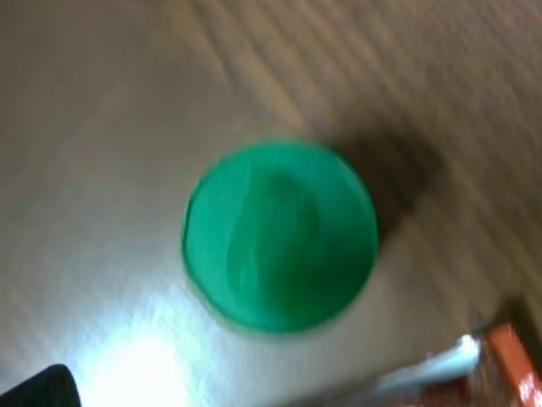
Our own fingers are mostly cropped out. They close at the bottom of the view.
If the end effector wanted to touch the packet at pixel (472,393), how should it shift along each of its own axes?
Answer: right by 0.072 m, down by 0.081 m and forward by 0.083 m
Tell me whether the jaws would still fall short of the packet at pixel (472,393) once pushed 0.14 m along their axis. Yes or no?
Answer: no
